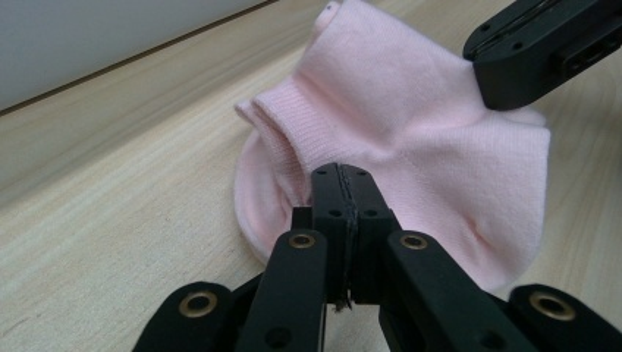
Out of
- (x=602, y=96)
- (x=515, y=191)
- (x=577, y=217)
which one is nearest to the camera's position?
(x=515, y=191)

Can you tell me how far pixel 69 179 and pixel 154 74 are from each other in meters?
0.06

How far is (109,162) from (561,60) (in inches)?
6.15

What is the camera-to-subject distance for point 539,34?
91 millimetres

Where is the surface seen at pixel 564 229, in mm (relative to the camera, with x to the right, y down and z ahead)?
(111, 23, 138)

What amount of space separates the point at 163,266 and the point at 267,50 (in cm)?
12.5

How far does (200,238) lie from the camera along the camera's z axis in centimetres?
11.1

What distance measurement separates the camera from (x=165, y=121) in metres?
0.14

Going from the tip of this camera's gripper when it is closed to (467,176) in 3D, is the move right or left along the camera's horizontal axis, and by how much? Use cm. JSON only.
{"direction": "right", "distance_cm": 3.8}

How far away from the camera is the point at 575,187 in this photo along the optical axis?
15.5 centimetres

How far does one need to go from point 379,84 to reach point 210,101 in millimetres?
84

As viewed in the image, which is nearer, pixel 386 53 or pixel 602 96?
pixel 386 53

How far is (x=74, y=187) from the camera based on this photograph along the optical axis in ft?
0.38

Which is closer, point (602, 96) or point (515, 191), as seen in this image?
point (515, 191)

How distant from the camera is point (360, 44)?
97 millimetres

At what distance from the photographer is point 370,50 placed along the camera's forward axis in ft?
0.32

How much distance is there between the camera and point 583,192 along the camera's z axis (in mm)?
153

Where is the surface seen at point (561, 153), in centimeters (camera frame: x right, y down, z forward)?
(13.2, -1.2, 16.7)

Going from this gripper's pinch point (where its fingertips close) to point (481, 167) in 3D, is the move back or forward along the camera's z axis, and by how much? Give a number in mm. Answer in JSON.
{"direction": "back", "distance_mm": 19}

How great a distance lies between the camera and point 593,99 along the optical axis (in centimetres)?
20.2

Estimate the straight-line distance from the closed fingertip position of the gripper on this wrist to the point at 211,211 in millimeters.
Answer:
47

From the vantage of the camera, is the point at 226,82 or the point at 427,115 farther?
the point at 226,82

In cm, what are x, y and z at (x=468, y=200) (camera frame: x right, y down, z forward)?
(4.9, 0.7, 9.8)

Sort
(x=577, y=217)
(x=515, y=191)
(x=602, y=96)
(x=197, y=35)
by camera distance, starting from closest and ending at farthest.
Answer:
(x=515, y=191), (x=577, y=217), (x=197, y=35), (x=602, y=96)

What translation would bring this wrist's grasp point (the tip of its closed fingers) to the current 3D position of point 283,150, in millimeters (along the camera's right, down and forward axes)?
(-19, -16, -8)

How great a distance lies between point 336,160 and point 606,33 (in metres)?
0.08

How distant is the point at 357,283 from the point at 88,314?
8.0cm
